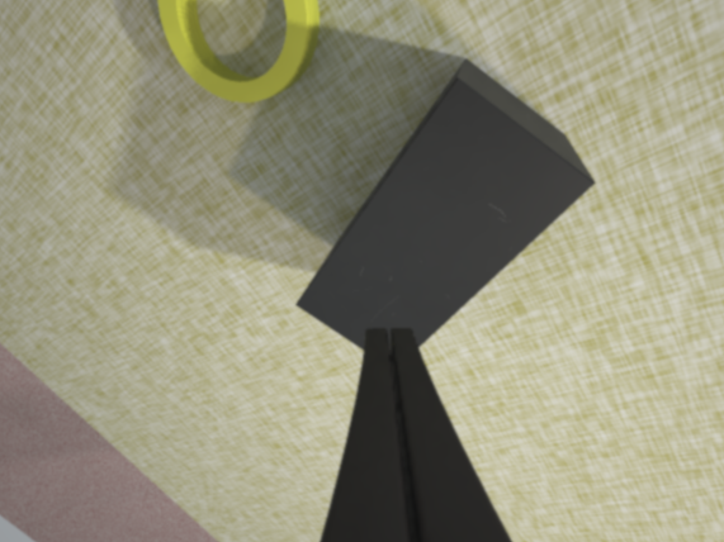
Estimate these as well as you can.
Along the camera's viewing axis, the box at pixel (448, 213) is 9 inches out.
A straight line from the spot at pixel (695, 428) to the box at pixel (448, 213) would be 13 inches long.
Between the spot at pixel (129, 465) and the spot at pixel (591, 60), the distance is 115 inches.
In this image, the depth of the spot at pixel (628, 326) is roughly 13 inches.
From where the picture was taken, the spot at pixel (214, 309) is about 17 inches away.
